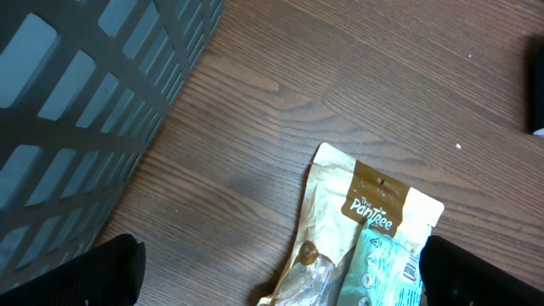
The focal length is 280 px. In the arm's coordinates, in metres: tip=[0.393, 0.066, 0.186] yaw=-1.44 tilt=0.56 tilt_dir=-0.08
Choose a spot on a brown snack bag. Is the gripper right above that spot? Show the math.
Brown snack bag: at (354, 195)
Going straight down, the gripper lands at: (247, 202)
Error right in the image ≈ 0.107 m
Error up in the image ≈ 0.010 m
Image right, in the arm's axes = (cos(yaw), sin(yaw)) = (cos(-1.44), sin(-1.44)) = (0.130, -0.991)
Image up, in the arm's axes = (-sin(yaw), cos(yaw)) = (0.991, 0.130)
Move = error right * image right + error up * image up = 0.107 * (0.130, -0.991) + 0.010 * (0.991, 0.130) = (0.024, -0.105) m
Target = tip + move = (0.393, 0.066) + (0.024, -0.105) = (0.417, -0.039) m
Distance to move = sqrt(0.024^2 + (-0.105)^2) = 0.108 m
Lined up (within 0.02 m)? 0.108 >= 0.02, so no
